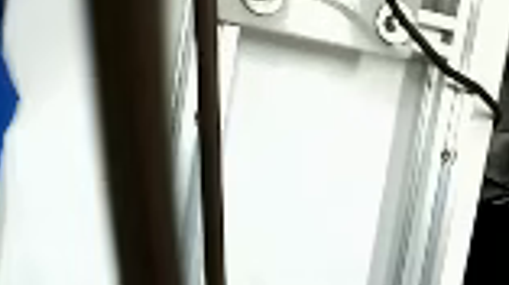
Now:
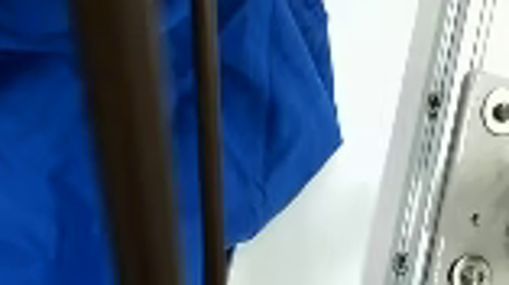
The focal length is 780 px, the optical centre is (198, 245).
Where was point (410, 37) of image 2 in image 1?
out of view
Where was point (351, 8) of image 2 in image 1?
out of view
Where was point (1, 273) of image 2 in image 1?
out of view
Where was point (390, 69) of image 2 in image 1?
out of view
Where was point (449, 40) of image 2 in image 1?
out of view
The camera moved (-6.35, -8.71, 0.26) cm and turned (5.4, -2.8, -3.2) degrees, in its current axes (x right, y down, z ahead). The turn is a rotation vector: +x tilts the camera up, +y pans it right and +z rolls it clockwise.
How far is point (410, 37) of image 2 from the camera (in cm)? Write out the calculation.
In image 1: out of view, so can't triangulate
Depth ≈ 31.5 cm
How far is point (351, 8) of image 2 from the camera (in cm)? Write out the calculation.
In image 1: out of view, so can't triangulate
Depth ≈ 30.3 cm
